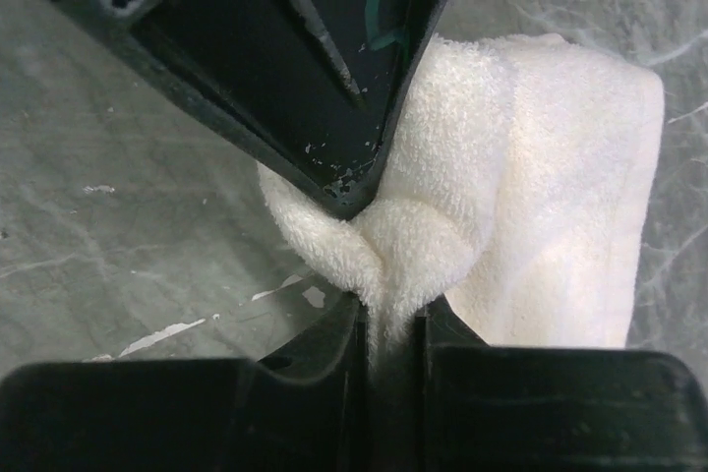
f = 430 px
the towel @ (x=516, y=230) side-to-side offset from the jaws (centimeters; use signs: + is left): -4
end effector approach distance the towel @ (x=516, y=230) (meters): 0.02
